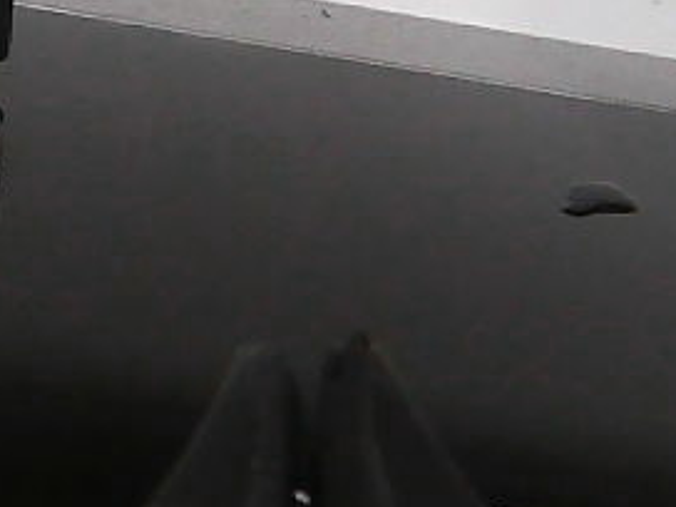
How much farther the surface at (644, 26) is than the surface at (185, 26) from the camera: 80 mm.
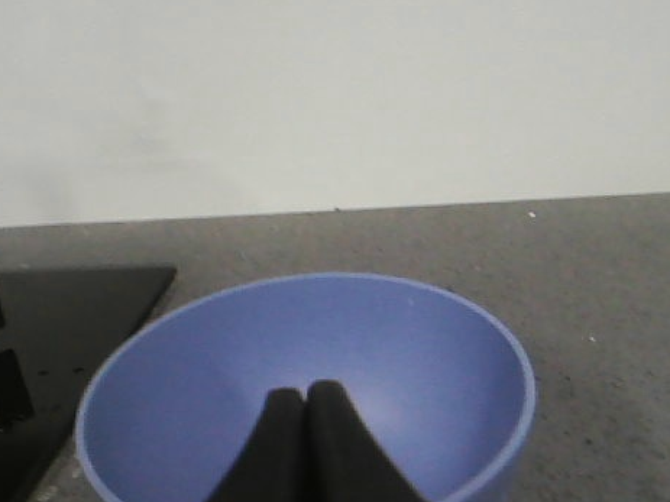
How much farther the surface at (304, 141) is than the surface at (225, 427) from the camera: 263 mm.
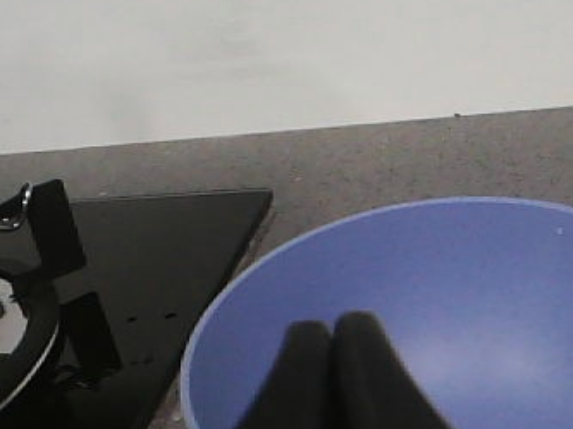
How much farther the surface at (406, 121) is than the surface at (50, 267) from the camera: 156 mm.
